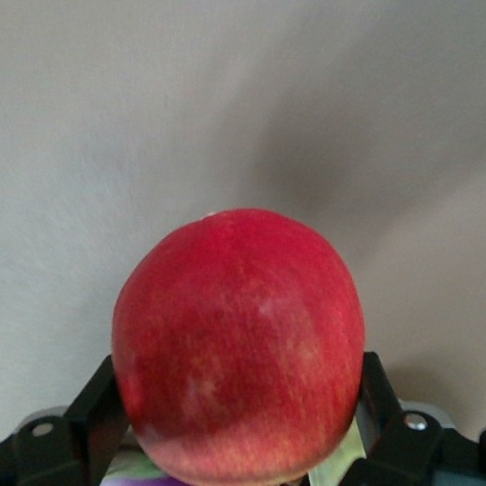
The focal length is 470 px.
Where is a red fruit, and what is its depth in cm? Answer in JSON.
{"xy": [239, 320], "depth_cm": 11.3}
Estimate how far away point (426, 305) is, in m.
0.24
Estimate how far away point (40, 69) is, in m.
0.20
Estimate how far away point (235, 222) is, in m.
0.13
